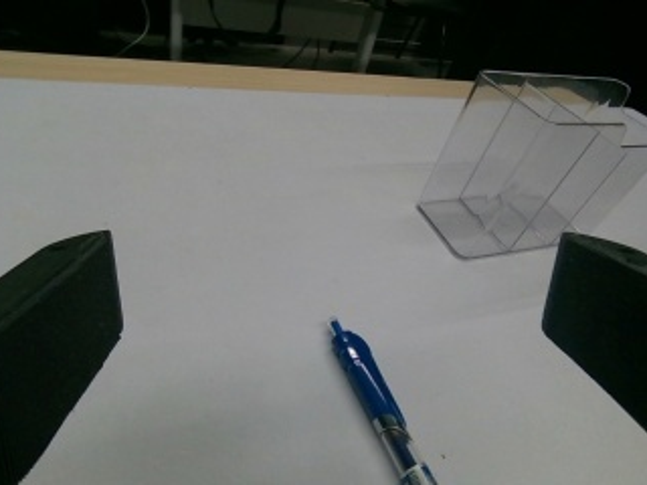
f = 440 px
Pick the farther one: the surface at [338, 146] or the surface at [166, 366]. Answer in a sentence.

I'd go with the surface at [338, 146].

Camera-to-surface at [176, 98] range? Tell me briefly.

14 inches.

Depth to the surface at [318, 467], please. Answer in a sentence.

It's 7 inches away.

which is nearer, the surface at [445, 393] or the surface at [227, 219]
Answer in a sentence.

The surface at [445, 393] is closer to the camera.

